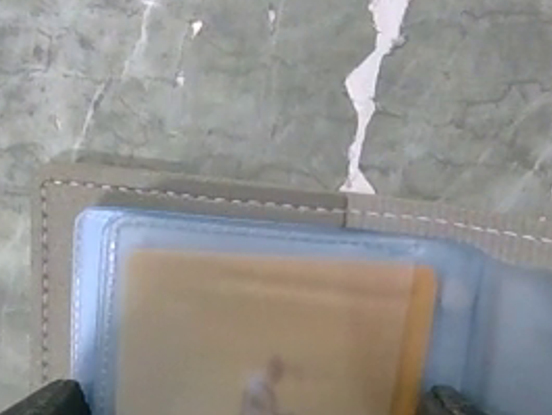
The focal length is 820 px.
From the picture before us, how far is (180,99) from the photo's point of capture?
5.91 inches

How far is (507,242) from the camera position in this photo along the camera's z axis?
0.470 ft

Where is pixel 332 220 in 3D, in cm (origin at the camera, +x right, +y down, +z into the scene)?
(1.0, 0.2, 14.9)

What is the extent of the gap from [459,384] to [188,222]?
57 mm

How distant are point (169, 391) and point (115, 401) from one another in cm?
1.0

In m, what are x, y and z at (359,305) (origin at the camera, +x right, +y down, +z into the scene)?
(0.014, 0.017, 0.141)

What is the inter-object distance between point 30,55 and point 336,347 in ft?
0.25

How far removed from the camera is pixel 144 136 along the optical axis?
6.01 inches

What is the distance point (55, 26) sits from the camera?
152 millimetres

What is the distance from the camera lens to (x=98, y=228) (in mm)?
140

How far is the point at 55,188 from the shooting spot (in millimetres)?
158

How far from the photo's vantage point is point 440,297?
14.3 cm

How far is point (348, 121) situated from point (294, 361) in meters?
0.04

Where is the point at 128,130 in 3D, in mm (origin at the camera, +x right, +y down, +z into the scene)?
(-27, -14, 153)

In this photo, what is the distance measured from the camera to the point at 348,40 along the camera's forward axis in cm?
14.3

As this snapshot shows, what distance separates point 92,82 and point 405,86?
0.06 m

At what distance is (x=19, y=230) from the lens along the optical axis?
0.527 ft

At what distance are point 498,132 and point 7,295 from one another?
9.9cm
